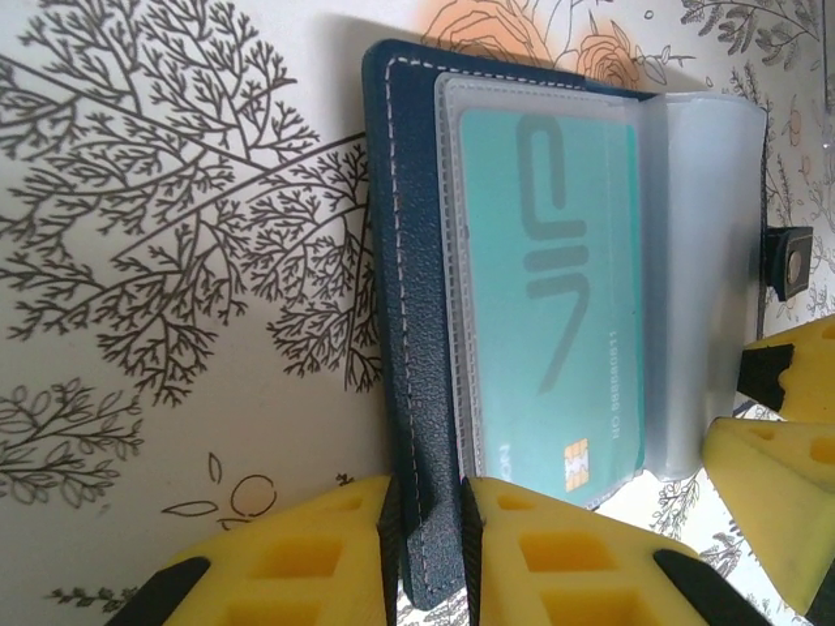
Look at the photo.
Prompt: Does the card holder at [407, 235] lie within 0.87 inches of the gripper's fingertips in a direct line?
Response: no

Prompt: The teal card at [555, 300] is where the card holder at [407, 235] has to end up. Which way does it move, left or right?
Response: right

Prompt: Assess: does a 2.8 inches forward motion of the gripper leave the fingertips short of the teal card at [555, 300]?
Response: no

